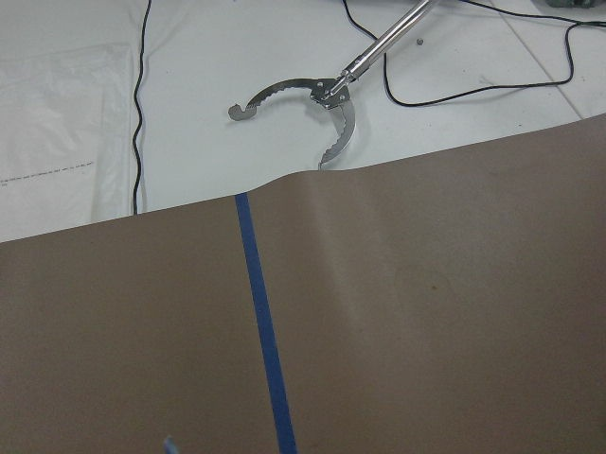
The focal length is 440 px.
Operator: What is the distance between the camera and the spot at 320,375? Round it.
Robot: 0.28 meters
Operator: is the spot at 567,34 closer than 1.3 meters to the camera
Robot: Yes
